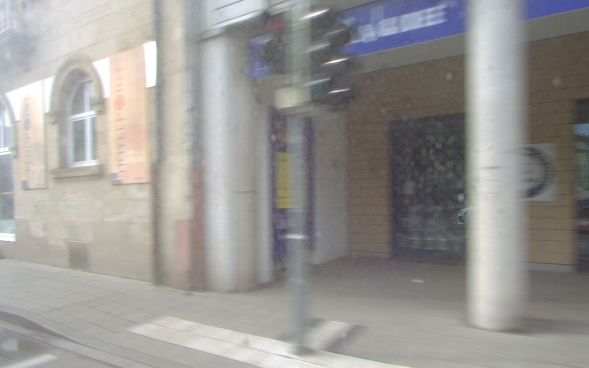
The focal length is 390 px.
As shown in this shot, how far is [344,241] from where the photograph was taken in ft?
29.7

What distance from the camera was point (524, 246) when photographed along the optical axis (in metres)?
4.07

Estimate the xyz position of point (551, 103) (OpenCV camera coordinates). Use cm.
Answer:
(461, -139, 699)

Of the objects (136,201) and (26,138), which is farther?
(26,138)

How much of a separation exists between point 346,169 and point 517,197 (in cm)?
528

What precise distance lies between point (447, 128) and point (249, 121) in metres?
5.74

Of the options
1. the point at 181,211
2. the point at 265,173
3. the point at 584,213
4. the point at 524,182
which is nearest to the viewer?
the point at 524,182

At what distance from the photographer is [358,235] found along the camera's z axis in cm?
906

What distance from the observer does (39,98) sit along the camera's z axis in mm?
8712

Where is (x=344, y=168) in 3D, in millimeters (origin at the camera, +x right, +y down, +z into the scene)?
(1158, -345, 9128)

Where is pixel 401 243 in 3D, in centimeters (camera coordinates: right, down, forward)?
(245, 130, 888)

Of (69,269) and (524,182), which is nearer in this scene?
(524,182)

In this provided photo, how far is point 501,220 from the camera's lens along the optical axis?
4075 mm

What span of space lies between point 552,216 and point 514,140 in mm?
3861

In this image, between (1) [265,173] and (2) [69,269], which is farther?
(2) [69,269]

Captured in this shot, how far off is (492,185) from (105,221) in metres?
6.49

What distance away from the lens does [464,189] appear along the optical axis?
9575mm

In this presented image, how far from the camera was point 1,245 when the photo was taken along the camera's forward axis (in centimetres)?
979

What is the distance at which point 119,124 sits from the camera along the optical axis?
7074 mm

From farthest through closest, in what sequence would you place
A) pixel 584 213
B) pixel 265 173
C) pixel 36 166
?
pixel 36 166 → pixel 584 213 → pixel 265 173

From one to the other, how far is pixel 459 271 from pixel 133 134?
20.6 feet

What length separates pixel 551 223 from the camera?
6.95 metres

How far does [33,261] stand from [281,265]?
5.69 meters
